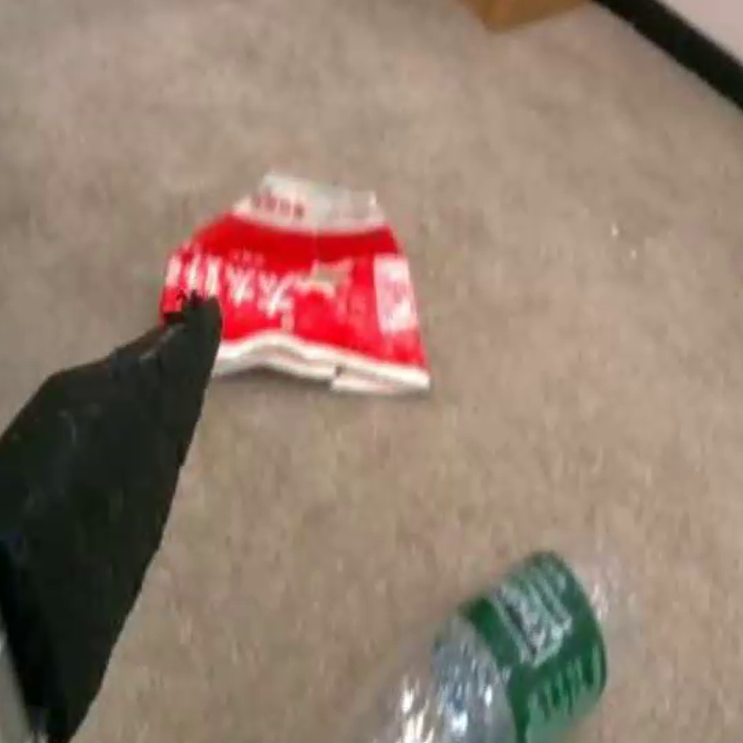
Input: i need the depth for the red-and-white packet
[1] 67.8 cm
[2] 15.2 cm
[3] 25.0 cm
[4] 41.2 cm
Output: 4
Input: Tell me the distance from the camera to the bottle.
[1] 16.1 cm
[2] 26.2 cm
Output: 2
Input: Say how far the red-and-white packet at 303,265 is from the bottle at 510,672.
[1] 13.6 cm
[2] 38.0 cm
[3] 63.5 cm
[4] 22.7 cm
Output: 4
